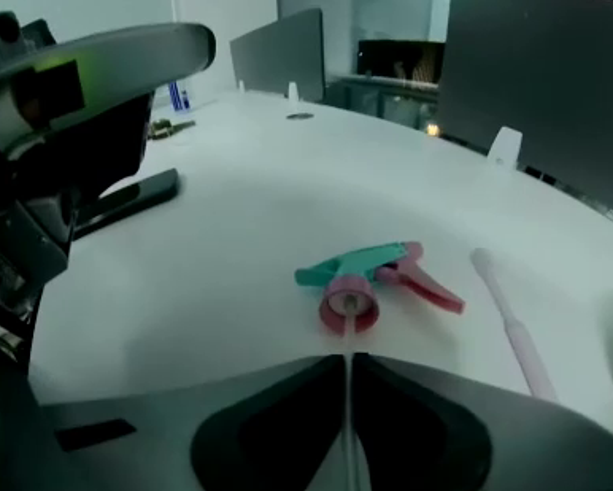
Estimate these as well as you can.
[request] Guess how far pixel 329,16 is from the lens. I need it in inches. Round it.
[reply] 46 inches.
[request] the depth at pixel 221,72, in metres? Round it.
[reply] 1.22 metres.
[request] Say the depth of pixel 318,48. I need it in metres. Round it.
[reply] 0.49 metres.
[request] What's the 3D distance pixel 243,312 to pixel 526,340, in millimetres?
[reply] 184 millimetres.
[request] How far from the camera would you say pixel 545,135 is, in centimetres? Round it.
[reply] 19 centimetres.
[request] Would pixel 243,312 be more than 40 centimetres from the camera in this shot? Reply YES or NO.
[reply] NO.
